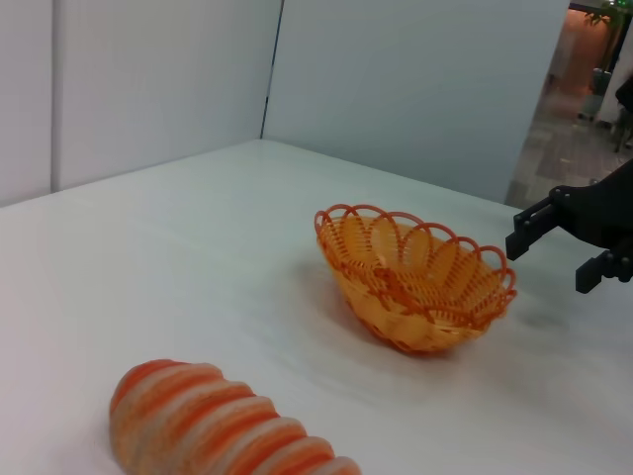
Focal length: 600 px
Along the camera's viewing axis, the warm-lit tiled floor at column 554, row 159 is 263.0 cm out.
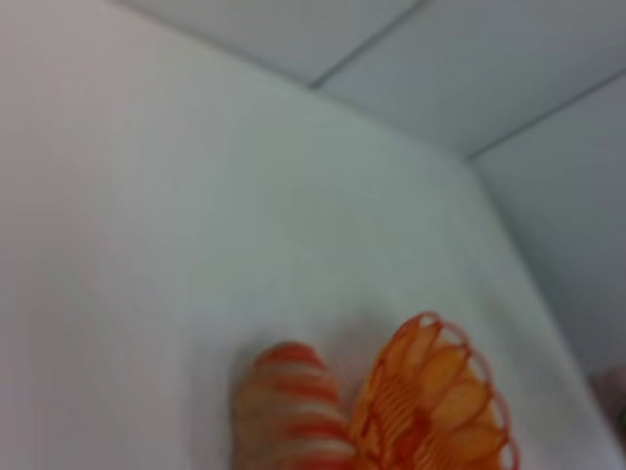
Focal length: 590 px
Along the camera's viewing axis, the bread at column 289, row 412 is 28.0 cm out.
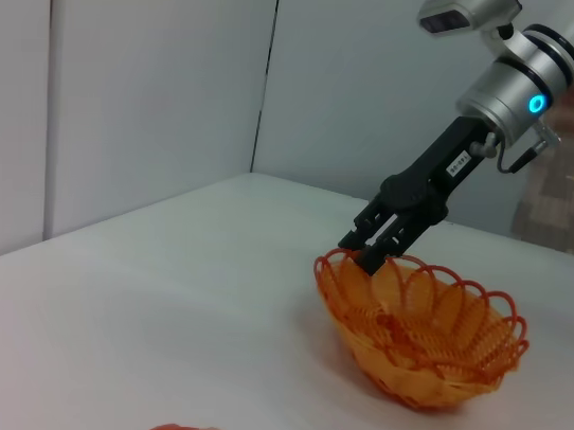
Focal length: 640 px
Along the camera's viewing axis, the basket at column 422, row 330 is 49.3 cm out.
